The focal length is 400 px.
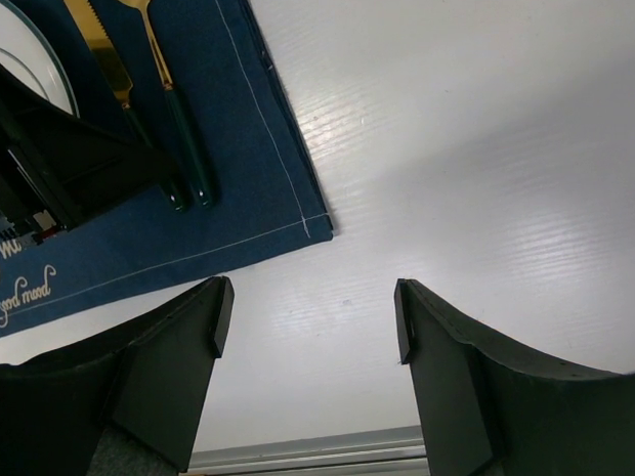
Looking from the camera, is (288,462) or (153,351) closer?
(153,351)

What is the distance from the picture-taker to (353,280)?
29.1 cm

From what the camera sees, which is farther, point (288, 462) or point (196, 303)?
point (288, 462)

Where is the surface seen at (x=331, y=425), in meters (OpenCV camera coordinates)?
(0.012, 0.160, 0.343)

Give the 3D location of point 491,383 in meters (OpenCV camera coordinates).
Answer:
(0.030, 0.025, 0.068)

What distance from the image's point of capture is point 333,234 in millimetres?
283

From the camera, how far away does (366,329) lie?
0.302 metres

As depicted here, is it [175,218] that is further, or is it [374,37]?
[175,218]

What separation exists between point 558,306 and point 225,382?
0.895ft

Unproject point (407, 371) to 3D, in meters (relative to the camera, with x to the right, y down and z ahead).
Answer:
(0.068, 0.102, 0.305)

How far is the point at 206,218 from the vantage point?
30.4 centimetres

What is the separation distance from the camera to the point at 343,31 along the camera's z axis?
0.237 meters

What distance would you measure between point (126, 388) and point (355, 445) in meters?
0.312

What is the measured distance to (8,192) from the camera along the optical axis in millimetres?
199

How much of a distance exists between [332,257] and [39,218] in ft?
0.575

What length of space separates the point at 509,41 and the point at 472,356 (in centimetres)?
20.5

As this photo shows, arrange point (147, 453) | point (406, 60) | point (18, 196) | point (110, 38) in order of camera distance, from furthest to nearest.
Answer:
point (110, 38), point (406, 60), point (18, 196), point (147, 453)

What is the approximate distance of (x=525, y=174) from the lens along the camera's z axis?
23.7 cm

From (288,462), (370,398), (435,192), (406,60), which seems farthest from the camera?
(288,462)

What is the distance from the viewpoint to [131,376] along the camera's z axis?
8.2 cm

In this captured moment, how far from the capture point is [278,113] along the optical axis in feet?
0.854

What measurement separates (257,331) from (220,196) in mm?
114
